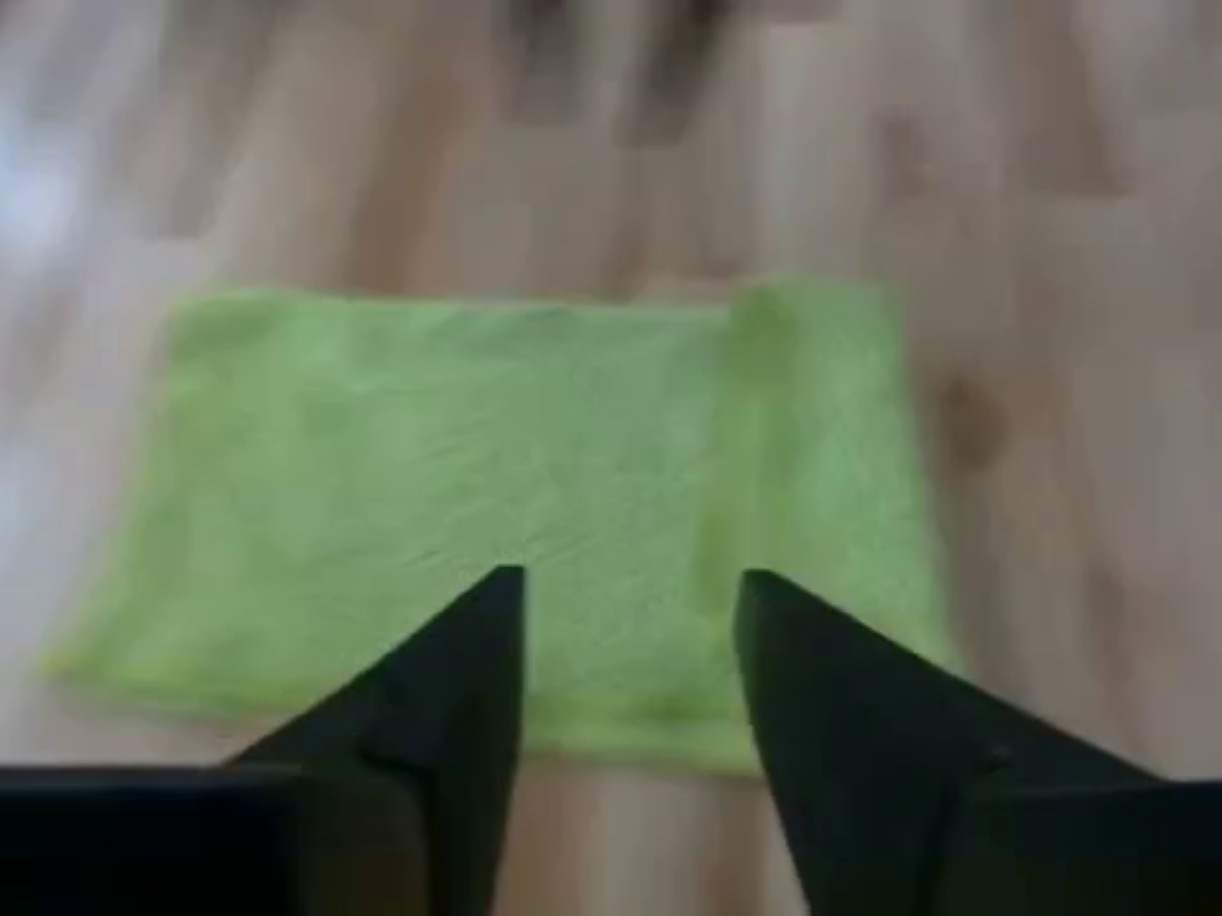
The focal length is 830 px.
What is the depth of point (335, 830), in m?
0.042
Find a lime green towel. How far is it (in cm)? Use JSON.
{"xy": [399, 445], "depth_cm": 26.8}
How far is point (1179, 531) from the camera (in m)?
0.232
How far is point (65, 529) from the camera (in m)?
0.264
